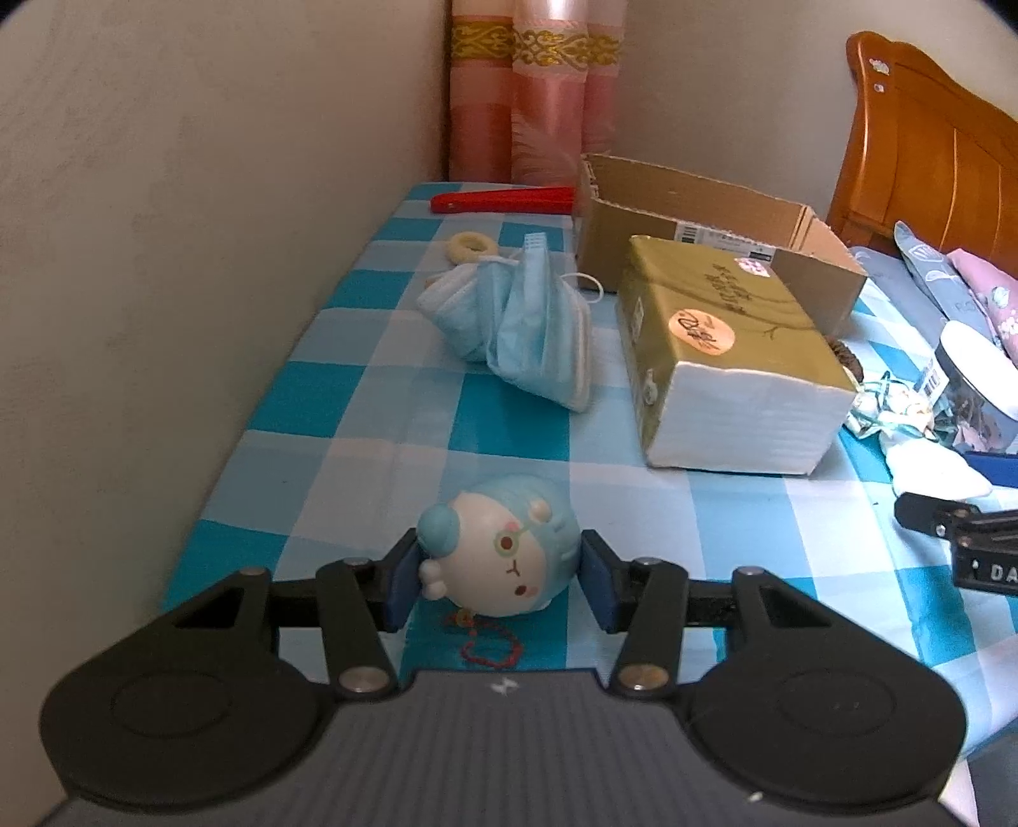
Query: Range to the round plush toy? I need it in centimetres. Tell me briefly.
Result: It's 12.5 centimetres away.
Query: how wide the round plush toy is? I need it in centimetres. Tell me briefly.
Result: Somewhere near 4.5 centimetres.
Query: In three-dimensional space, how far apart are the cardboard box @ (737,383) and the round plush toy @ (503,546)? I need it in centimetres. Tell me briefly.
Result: About 11.7 centimetres.
